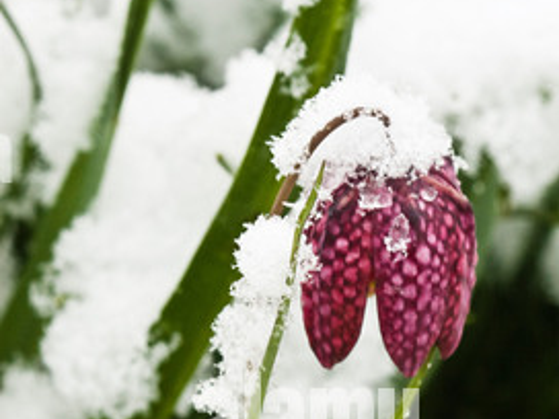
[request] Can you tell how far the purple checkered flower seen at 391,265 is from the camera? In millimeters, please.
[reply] It's 297 mm away.
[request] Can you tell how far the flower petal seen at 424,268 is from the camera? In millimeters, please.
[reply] It's 297 mm away.
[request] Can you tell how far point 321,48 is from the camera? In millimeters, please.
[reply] It's 342 mm away.
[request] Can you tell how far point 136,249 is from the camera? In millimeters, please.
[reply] It's 419 mm away.
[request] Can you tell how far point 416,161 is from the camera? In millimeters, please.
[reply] It's 298 mm away.
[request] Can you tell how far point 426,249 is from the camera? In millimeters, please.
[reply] It's 297 mm away.
